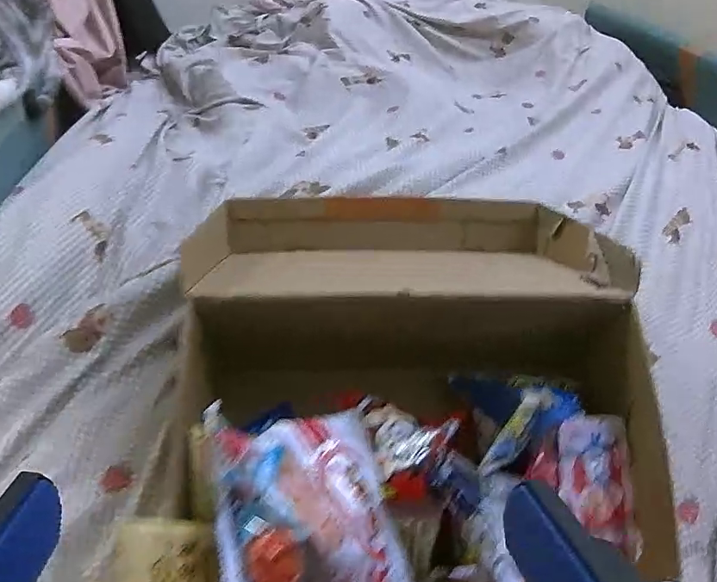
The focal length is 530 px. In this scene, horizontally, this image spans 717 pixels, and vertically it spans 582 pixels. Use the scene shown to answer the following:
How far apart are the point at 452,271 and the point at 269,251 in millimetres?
173

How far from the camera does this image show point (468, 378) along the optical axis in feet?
1.158

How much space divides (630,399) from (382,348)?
0.171m

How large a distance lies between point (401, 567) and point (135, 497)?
7.76 inches

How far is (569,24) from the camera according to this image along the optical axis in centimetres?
111.5

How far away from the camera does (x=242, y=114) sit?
2.673 feet

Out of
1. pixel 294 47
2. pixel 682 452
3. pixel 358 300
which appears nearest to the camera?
pixel 358 300

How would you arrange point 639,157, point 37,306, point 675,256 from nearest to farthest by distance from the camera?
point 37,306, point 675,256, point 639,157

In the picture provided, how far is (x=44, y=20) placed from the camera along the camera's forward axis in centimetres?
56.4

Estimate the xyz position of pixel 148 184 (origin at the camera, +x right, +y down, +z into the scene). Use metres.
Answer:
(-0.273, -0.145, 0.654)

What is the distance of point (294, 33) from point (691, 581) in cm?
119.9

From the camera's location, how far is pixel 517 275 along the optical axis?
1.158 feet

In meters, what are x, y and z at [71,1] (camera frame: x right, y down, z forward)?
(-0.496, -0.544, 0.758)

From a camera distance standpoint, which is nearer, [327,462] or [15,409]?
[327,462]

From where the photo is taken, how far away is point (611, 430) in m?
0.303

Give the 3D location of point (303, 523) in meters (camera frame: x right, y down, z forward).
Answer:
(-0.021, 0.096, 0.203)

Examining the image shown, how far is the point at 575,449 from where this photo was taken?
0.290 metres

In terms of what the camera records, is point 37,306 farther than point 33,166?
No

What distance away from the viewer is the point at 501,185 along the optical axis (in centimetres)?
67.3

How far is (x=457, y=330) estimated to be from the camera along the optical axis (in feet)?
1.098

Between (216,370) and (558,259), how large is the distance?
0.958 ft

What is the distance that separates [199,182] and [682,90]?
3.847 ft

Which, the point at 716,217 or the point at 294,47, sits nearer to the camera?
the point at 716,217
